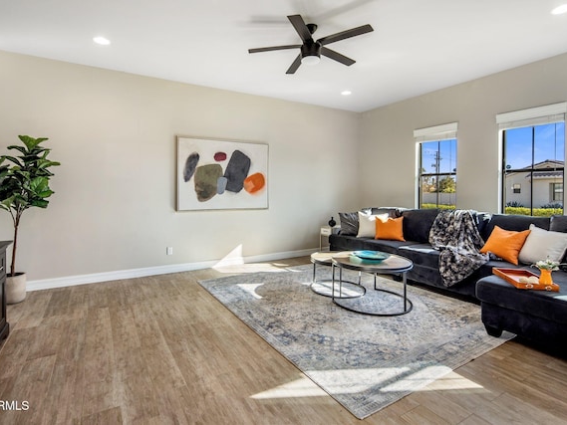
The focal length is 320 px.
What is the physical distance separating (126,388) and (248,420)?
0.83m

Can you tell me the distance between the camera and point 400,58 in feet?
12.8

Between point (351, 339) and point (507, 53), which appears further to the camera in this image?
point (507, 53)

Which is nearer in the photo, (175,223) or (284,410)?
(284,410)

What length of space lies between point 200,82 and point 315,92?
184 cm

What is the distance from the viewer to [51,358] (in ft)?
7.45

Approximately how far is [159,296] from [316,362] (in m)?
2.20

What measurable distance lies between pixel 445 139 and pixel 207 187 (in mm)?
3886

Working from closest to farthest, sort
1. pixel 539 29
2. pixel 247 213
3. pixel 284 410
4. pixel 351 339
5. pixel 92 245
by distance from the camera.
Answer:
pixel 284 410 → pixel 351 339 → pixel 539 29 → pixel 92 245 → pixel 247 213

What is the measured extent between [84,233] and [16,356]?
6.72 feet

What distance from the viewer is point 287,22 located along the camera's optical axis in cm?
306

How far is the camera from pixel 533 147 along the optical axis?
418cm

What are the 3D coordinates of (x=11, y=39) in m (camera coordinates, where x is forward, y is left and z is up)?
(3.32, 2.93, 1.86)

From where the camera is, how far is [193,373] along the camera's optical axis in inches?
83.5

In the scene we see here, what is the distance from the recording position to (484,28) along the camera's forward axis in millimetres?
3187

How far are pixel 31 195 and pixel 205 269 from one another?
2.42 metres

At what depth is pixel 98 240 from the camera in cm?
415

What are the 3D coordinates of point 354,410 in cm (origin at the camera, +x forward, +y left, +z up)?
(177, -39, -111)

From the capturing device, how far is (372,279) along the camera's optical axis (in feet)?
14.3

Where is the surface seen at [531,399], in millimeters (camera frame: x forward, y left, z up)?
(1886, -1453, -1099)

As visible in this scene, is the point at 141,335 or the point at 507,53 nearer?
the point at 141,335

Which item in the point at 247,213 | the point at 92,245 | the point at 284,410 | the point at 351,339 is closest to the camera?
the point at 284,410

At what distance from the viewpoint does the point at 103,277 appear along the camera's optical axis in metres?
4.19
